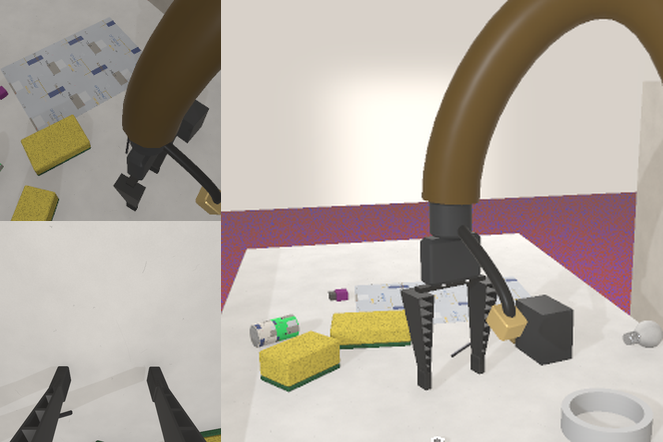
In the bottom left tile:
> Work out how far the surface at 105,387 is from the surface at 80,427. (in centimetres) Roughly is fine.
8 cm
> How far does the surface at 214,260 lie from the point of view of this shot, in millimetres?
90 mm
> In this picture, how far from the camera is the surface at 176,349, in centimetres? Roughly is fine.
12 cm
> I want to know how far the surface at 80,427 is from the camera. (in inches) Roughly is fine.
7 in
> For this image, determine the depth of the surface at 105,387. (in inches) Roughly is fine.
6 in
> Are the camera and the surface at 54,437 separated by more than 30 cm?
no
